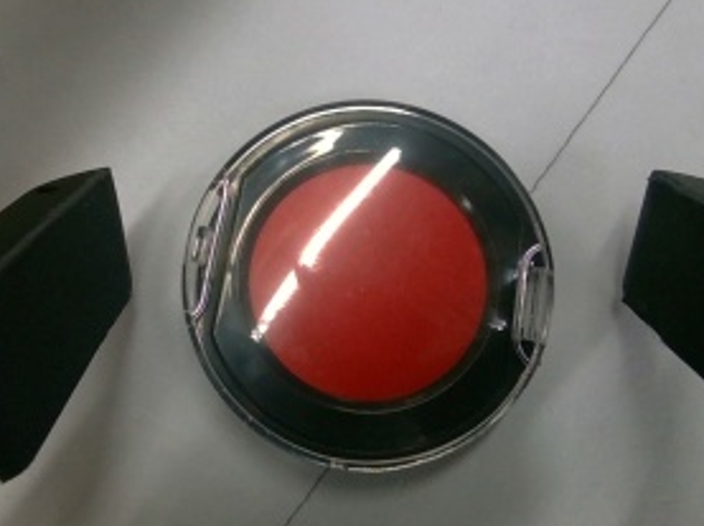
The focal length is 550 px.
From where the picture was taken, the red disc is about 93 millimetres away.
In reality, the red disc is 40 millimetres wide.
